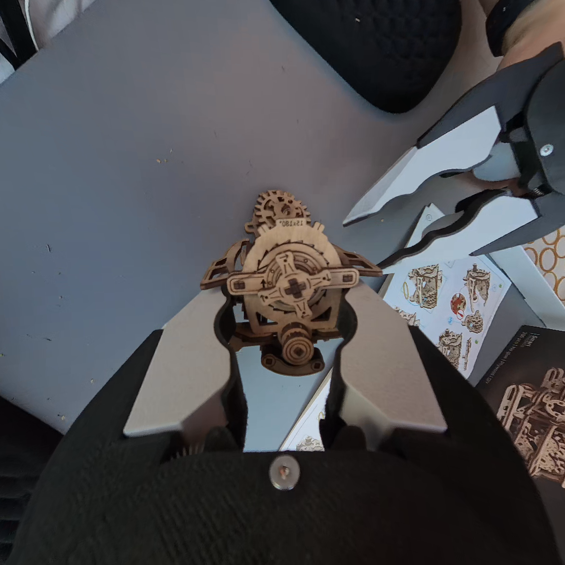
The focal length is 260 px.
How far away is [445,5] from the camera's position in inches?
9.04

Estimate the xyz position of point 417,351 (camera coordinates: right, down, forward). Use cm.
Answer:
(4.3, 2.2, 8.0)

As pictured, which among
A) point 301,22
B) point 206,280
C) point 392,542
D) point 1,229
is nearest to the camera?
point 392,542

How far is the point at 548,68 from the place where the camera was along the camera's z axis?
0.133 metres

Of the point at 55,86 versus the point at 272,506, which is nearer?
the point at 272,506

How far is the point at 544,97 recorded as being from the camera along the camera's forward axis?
13.4 cm

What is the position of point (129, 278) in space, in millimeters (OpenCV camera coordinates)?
(-113, -1, 194)

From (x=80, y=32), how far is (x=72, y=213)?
0.387 ft

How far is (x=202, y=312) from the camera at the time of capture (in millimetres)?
100

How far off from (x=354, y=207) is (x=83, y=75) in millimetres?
204

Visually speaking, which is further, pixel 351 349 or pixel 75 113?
pixel 75 113

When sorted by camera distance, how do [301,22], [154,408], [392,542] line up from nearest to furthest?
[392,542]
[154,408]
[301,22]

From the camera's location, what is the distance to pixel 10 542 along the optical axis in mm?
165

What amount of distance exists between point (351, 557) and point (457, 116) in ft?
0.643

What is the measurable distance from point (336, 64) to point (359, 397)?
0.862 feet

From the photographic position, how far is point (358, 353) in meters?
0.080

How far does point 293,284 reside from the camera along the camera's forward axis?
100 mm

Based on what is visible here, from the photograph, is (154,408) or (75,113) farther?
(75,113)

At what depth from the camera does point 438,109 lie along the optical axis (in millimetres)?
254

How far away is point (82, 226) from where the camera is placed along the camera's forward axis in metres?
0.186

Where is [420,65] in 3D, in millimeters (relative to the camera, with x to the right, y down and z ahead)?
(119, -185, 227)

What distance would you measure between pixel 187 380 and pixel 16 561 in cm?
4.0

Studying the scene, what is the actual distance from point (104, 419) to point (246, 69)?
0.246 meters
